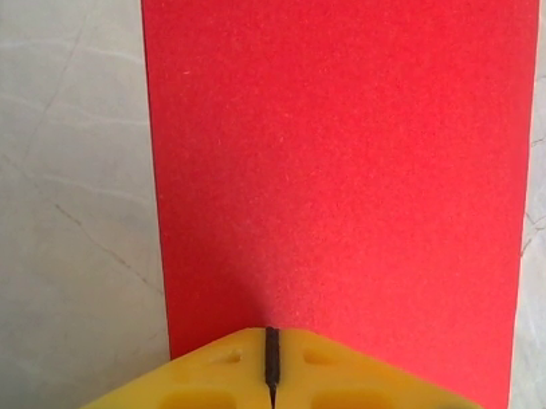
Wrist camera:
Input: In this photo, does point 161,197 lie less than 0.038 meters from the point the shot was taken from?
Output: no
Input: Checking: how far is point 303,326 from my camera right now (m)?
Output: Roughly 0.102 meters from the viewpoint.
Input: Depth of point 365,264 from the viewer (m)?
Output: Depth: 0.109 meters.
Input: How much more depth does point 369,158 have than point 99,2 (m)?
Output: It's 0.037 meters deeper.
